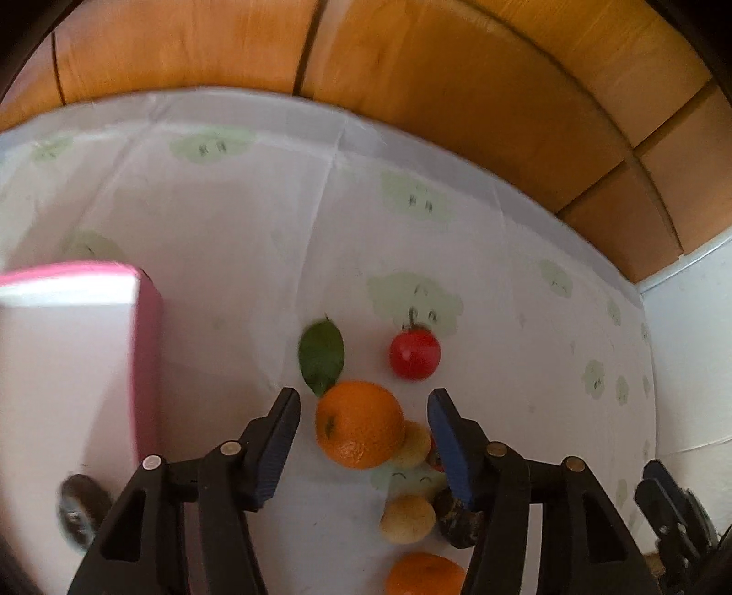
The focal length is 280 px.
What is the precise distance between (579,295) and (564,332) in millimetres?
74

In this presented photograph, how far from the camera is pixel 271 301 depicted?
5.20 inches

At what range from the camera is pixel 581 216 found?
1.070 feet

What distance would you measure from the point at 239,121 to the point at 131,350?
7.24 inches

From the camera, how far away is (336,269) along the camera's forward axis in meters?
0.149

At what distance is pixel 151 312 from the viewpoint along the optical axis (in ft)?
0.349

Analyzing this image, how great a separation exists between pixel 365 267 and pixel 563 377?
0.187 m

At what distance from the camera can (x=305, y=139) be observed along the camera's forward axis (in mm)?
175

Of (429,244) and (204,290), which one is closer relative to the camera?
(204,290)

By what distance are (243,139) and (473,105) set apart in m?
0.233

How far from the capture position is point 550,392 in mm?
178

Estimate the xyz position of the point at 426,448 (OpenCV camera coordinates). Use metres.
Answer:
(0.029, 0.059, 0.117)

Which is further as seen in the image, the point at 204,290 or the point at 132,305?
the point at 204,290

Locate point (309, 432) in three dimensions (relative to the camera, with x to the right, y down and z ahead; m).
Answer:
(-0.024, 0.051, 0.119)

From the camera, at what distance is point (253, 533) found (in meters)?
0.093

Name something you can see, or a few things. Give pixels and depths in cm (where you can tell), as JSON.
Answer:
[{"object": "red fruit", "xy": [415, 354], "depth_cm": 13.1}, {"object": "dark brown fruit", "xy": [460, 520], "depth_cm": 10.8}, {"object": "green leaf", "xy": [321, 355], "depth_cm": 12.5}, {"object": "pink-and-white box", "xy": [69, 366]}, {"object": "large orange", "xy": [360, 424], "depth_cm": 9.5}]

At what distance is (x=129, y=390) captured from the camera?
79 mm
